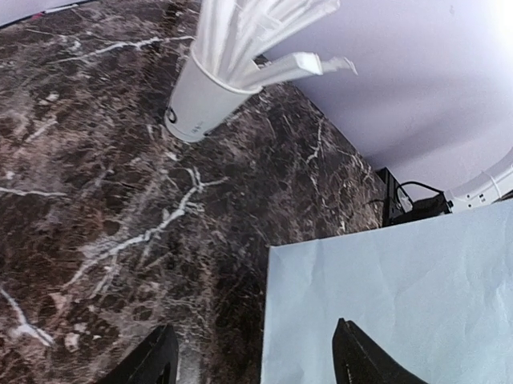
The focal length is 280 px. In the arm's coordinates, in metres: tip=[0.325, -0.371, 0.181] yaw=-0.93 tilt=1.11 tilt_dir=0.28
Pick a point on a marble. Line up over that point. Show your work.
Marble: at (136, 228)
Where the gripper would land: (148, 340)
Offset right in the image: about -0.025 m
Offset up in the image: about 0.104 m
Image right, in the arm's axes = (cos(yaw), sin(yaw)) = (cos(-0.93), sin(-0.93)) = (0.598, -0.802)
Image up, in the arm's axes = (-sin(yaw), cos(yaw)) = (0.802, 0.598)
Move = offset right * image right + offset up * image up = -0.025 * (0.598, -0.802) + 0.104 * (0.802, 0.598) = (0.068, 0.082) m
Goal = tip + move = (0.325, -0.371) + (0.068, 0.082) = (0.393, -0.289) m
Distance to move = sqrt(0.068^2 + 0.082^2) = 0.107 m
Already lined up (within 0.02 m)? 0.107 >= 0.02, so no
